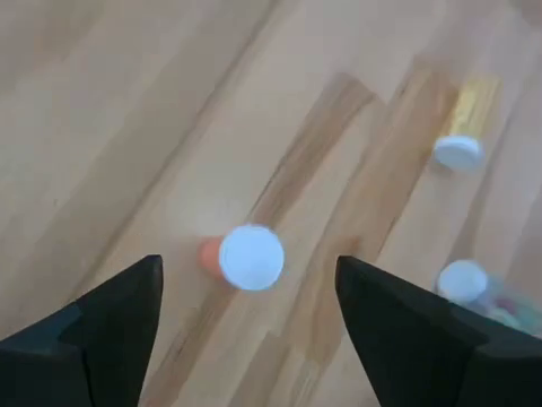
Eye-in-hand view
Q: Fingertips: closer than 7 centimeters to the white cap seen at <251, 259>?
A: Yes.
